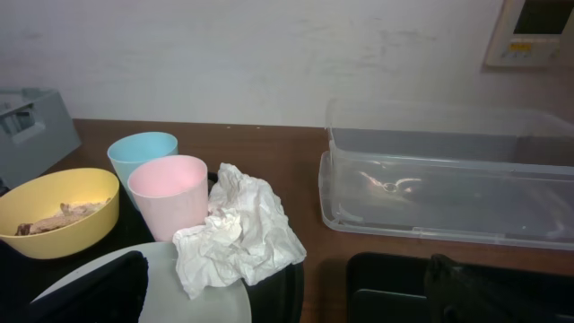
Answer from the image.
> For someone facing the lens head-on, which arm, left or right, would have to reach across their body to touch the round black tray at 29,274?
Left
> Suppose the planner mirrors the frame horizontally. Which side, left or right, holds the yellow bowl at 81,185?
Right
> If the wrist camera were remounted upside down, on which side of the pink cup at 168,180 would the gripper show up in its photos, right or left?
Left
